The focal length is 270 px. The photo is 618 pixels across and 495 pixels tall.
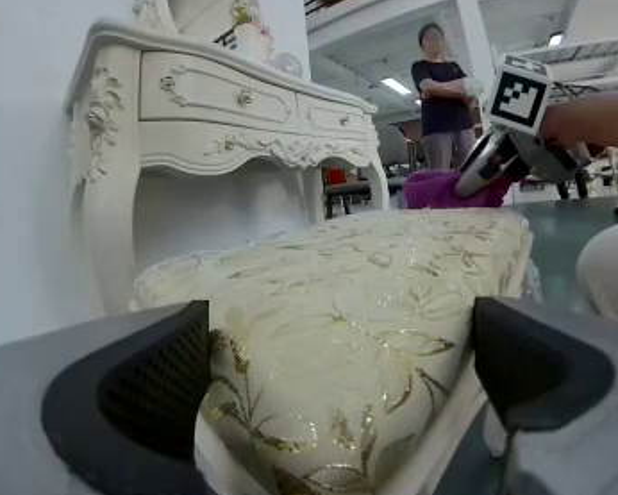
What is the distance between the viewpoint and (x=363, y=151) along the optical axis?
883 millimetres

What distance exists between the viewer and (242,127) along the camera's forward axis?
507 mm

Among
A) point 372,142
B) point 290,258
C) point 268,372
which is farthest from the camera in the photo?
point 372,142

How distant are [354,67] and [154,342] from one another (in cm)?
518.7

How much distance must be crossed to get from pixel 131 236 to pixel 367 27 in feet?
11.611

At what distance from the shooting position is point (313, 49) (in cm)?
312.7

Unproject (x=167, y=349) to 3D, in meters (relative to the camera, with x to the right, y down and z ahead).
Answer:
(-0.048, 0.036, 0.091)

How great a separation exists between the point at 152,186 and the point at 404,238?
0.835 m

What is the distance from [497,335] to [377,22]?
3.622m

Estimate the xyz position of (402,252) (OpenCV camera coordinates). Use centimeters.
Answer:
(5.7, 0.5, 16.3)

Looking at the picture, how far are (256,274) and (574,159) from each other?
1.202 feet

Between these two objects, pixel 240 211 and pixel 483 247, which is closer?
pixel 483 247

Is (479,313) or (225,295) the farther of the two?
(225,295)

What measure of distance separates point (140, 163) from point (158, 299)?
0.312 meters

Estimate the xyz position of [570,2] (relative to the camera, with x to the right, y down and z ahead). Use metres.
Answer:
(3.329, -2.906, 1.499)

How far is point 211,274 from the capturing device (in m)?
0.181

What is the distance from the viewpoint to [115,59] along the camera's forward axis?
31.1cm

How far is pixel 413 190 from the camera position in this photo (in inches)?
14.40

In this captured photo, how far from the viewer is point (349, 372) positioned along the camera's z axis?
8.0 centimetres

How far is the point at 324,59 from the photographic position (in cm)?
370.6

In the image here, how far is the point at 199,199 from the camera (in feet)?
3.007

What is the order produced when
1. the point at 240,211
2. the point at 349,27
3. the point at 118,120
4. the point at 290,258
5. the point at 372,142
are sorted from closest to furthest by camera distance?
the point at 290,258 < the point at 118,120 < the point at 372,142 < the point at 240,211 < the point at 349,27
